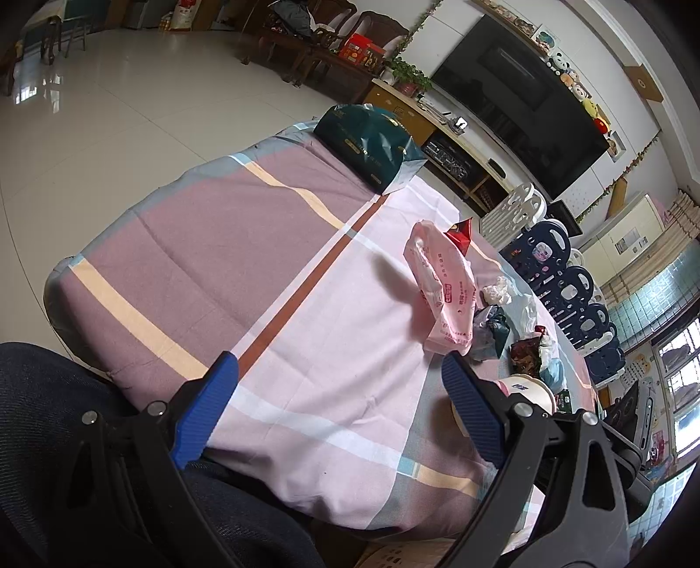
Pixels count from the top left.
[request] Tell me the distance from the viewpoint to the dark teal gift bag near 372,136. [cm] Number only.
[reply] 35
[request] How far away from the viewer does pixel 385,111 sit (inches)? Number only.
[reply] 14
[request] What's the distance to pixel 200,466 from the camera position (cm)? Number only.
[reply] 11
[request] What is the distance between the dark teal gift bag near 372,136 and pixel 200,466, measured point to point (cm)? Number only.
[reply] 42
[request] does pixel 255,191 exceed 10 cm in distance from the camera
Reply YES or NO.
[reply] YES.
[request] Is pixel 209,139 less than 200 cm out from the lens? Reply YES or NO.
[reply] YES.
